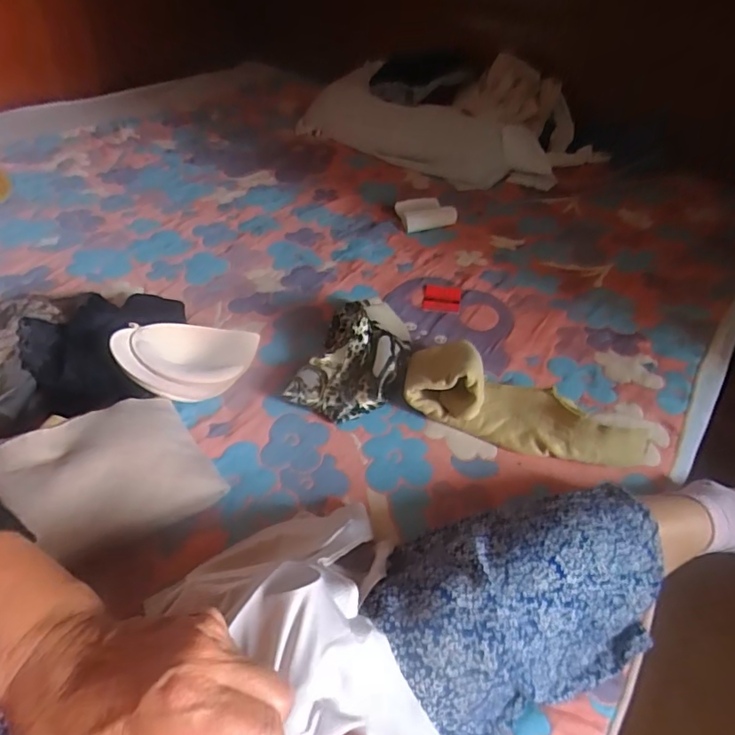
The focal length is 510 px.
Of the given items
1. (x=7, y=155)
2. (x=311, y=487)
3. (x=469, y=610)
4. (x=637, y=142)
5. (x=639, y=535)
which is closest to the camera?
(x=469, y=610)

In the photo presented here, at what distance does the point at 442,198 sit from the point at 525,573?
0.953 meters

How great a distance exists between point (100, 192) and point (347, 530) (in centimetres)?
100.4

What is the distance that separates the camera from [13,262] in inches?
34.02

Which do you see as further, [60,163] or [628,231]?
[60,163]

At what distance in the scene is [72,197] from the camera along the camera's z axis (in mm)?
1073

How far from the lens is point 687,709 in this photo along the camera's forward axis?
32.70 inches

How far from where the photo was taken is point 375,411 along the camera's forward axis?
0.642 m

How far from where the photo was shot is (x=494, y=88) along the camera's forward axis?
4.150 ft

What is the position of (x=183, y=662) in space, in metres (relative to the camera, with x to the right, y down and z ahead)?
(-0.081, 0.130, 0.224)

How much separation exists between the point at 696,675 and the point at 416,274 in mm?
832

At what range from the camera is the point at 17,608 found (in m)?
0.244

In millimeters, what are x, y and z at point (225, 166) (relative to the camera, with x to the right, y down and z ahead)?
(-351, -498, 1254)

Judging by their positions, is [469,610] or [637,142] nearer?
[469,610]

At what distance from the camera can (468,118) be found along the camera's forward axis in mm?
1210

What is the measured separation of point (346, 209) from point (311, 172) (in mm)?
193

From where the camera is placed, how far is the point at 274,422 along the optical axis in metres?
0.625

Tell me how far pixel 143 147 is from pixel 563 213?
3.419 feet

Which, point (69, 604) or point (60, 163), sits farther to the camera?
point (60, 163)

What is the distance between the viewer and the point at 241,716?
0.722 ft

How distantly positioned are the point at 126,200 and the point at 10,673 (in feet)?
3.422

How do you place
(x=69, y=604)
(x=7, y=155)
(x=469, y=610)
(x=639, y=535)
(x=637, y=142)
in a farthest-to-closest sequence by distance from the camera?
(x=7, y=155)
(x=637, y=142)
(x=639, y=535)
(x=469, y=610)
(x=69, y=604)

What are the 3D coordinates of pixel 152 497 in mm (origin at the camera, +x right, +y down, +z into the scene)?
(-209, 126, 492)
